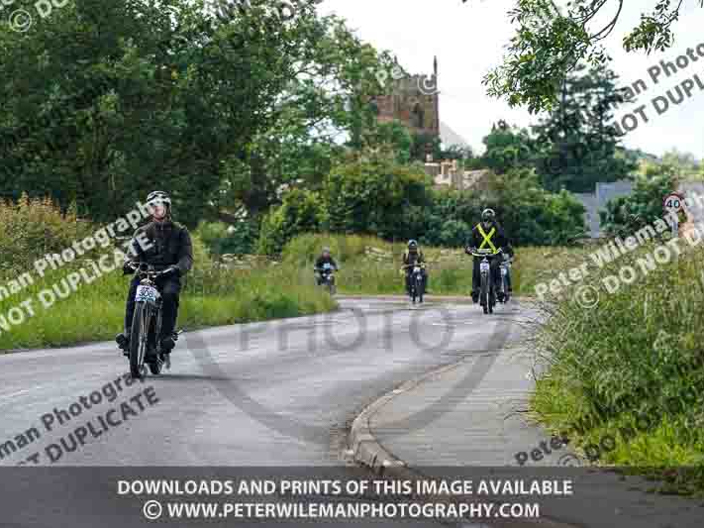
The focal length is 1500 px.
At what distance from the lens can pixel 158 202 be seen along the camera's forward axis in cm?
1658

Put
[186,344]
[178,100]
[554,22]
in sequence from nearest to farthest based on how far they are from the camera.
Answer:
[554,22], [186,344], [178,100]

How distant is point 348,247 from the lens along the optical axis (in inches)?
2309

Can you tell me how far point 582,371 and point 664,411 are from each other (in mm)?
1466

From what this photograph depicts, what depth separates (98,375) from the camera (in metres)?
17.1

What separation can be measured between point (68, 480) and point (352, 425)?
3259 mm

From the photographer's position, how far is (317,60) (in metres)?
70.4

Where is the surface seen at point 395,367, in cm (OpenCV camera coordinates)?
(56, 133, 1935)

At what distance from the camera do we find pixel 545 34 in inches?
564

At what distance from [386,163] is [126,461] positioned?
56.5 metres

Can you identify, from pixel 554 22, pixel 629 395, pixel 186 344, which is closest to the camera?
pixel 629 395

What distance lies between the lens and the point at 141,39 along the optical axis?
37.9 metres

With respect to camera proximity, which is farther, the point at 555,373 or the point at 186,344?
the point at 186,344

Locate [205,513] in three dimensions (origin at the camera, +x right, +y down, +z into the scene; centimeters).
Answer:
(-83, 142, 851)

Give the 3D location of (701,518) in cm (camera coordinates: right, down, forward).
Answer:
(184, 134, 792)

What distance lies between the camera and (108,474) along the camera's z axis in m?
9.86

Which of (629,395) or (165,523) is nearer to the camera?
(165,523)

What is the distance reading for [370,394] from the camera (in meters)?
15.8

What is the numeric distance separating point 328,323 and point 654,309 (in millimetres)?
19772

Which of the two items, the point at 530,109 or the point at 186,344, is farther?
the point at 186,344

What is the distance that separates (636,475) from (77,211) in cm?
2917

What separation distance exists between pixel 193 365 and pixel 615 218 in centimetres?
781

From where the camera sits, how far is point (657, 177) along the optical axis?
78194 millimetres
